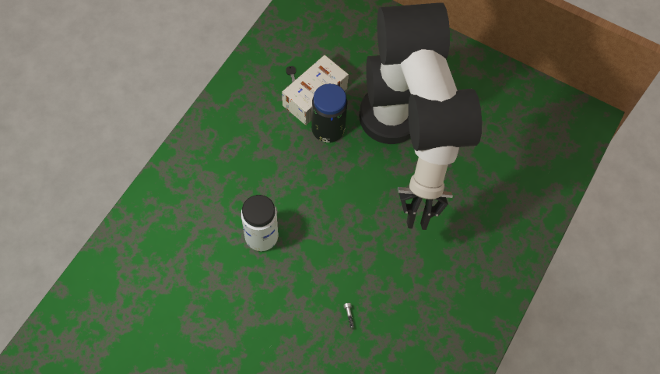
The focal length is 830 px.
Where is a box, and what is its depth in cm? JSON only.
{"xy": [308, 85], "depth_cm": 176.7}
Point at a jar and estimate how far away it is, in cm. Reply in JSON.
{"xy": [328, 113], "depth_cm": 166.4}
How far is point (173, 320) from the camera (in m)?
1.599
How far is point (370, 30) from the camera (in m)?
1.903
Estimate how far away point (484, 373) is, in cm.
157.3
